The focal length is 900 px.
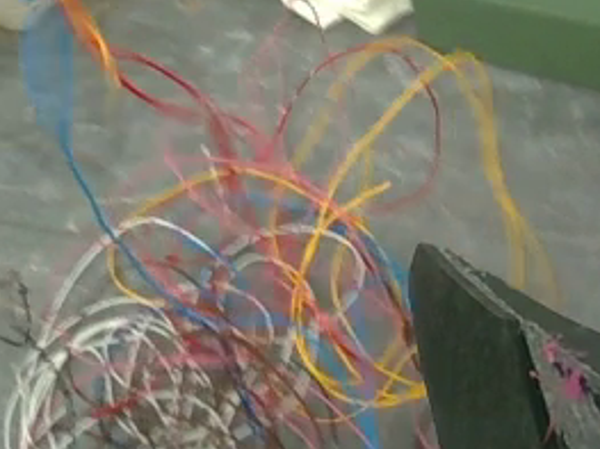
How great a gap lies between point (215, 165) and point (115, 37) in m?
0.156

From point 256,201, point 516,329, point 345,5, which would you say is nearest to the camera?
point 516,329

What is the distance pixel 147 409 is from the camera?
0.494m

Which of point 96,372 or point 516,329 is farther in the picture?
point 96,372

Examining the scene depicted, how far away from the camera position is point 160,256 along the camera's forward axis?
1.793 feet

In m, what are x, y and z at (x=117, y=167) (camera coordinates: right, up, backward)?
(-0.123, 0.038, -0.590)

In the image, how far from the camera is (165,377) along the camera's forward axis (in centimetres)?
50.1

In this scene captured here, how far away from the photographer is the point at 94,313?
534 mm

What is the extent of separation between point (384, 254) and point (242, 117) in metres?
0.142

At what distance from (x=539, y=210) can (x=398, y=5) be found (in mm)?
173

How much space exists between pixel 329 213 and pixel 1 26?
32.6cm

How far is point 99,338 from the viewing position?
52.4cm

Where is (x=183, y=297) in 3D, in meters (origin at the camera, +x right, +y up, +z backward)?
(-0.069, -0.042, -0.525)

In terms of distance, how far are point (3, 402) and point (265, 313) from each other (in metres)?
0.164

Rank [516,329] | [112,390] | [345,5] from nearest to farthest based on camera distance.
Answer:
[516,329], [112,390], [345,5]

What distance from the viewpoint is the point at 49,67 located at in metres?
0.655

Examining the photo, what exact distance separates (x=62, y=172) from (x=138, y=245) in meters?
0.091

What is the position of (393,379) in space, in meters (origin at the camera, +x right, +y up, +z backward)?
(0.047, -0.079, -0.477)

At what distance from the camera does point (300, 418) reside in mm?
473

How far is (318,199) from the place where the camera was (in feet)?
1.783

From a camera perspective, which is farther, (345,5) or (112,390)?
(345,5)

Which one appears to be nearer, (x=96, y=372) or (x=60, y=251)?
(x=96, y=372)

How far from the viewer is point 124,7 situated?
671 mm
